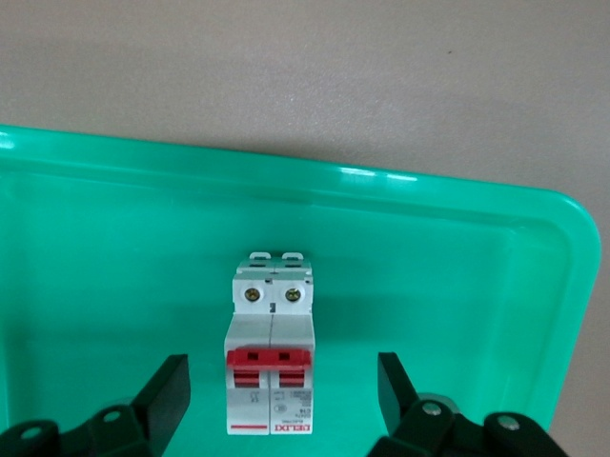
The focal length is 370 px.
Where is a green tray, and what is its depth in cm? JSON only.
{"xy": [464, 276], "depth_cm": 20.6}
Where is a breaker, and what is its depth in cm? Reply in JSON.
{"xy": [270, 342], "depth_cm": 14.2}
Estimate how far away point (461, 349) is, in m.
0.22
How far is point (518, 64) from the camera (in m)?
0.18
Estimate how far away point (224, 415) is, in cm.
22.2
